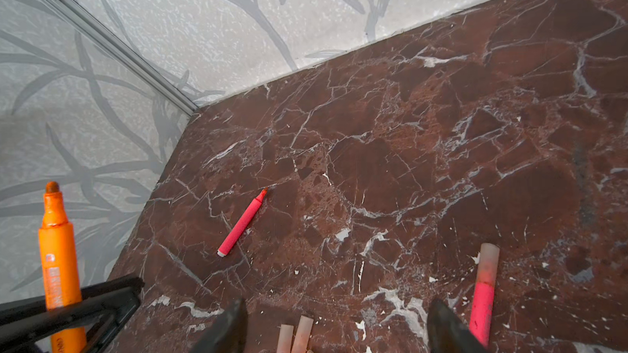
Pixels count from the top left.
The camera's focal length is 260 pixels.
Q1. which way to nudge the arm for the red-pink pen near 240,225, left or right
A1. left

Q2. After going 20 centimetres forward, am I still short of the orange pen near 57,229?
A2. nope

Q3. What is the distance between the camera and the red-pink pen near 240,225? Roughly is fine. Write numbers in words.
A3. forty-three centimetres

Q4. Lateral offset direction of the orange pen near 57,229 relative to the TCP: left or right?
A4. left

